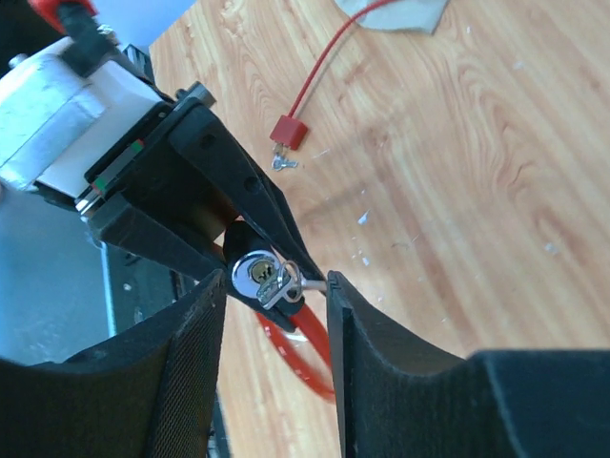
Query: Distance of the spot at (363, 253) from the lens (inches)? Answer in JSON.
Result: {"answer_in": 15.6}
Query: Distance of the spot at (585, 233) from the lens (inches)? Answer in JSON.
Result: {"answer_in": 12.1}
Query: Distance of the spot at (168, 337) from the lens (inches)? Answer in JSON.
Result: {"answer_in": 3.3}
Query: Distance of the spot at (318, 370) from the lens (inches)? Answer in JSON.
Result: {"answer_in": 15.4}
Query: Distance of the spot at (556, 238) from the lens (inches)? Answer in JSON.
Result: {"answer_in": 12.5}
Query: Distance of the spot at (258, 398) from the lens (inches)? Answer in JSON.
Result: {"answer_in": 16.5}
